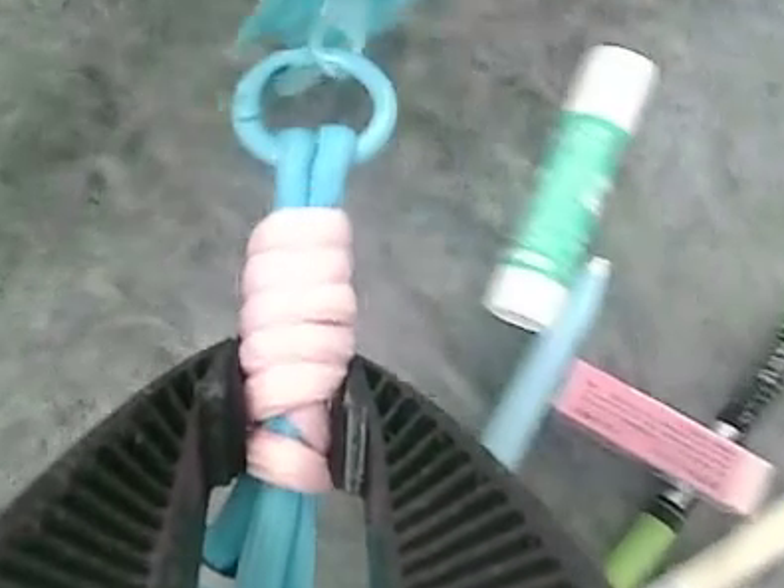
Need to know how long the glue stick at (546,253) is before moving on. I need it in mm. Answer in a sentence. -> It's 84 mm long.
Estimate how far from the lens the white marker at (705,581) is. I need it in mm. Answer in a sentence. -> Its depth is about 248 mm.
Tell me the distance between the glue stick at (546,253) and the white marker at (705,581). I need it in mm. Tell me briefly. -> About 102 mm.
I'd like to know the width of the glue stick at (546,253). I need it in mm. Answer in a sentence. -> My estimate is 19 mm.
